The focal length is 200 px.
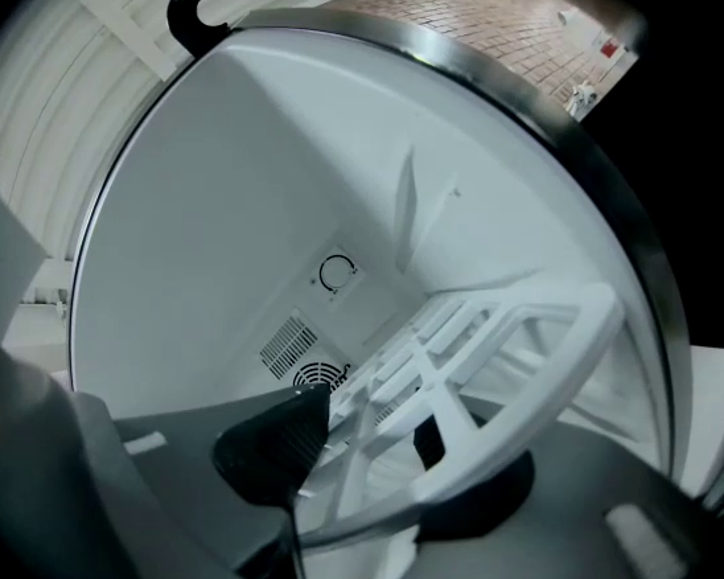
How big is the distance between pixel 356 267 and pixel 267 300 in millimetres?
126

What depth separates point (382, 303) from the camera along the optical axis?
9.21 inches

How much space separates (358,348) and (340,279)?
0.087m

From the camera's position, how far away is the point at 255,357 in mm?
262

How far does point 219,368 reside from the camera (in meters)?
0.262

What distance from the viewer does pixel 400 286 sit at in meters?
0.230

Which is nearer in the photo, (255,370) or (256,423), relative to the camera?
(256,423)

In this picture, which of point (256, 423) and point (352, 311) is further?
point (352, 311)

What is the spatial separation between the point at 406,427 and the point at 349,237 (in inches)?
8.39

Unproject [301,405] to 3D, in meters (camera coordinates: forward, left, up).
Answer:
(0.071, 0.024, -0.045)

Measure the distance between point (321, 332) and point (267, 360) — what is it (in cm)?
9.4

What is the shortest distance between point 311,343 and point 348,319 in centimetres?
5.9

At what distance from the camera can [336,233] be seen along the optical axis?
0.797 ft

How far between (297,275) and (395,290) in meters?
0.125

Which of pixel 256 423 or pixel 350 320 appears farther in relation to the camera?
pixel 350 320

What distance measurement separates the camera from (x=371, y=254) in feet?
0.768

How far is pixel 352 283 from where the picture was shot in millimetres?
241

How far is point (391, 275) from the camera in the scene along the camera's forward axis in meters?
0.232

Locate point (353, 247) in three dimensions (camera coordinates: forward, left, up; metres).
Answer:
(0.239, 0.011, 0.050)

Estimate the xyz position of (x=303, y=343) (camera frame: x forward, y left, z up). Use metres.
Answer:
(0.250, 0.077, -0.069)

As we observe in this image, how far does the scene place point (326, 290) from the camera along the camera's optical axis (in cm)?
24.6
